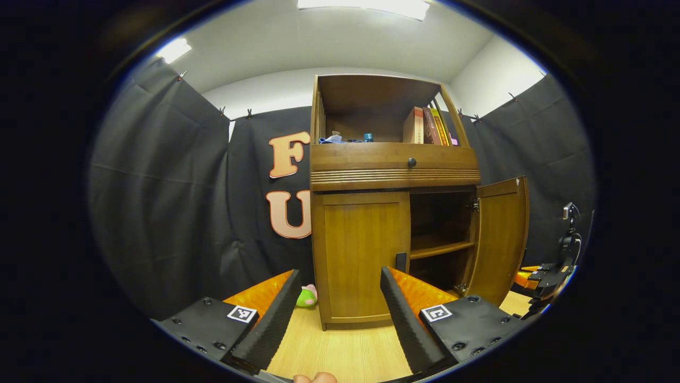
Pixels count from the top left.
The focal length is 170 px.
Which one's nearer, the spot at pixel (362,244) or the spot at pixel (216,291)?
The spot at pixel (362,244)
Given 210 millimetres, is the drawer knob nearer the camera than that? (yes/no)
No
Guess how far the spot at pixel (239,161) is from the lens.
984 millimetres
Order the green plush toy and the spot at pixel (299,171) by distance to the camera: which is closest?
The green plush toy
